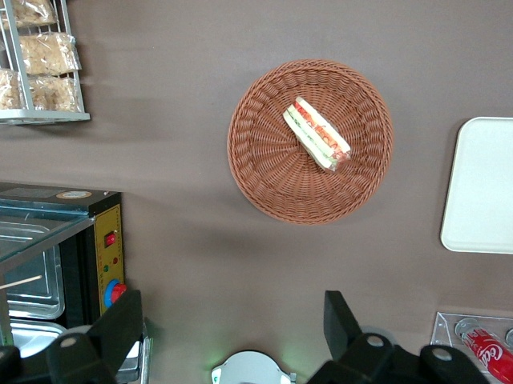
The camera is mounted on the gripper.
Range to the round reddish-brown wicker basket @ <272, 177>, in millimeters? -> 614
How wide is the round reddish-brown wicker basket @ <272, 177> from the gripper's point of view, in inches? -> 11.4
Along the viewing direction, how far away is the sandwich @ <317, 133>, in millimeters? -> 512
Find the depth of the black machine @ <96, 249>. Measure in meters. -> 0.568
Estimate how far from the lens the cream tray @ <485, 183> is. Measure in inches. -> 23.5
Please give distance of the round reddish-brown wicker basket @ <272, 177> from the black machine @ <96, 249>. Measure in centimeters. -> 35.6
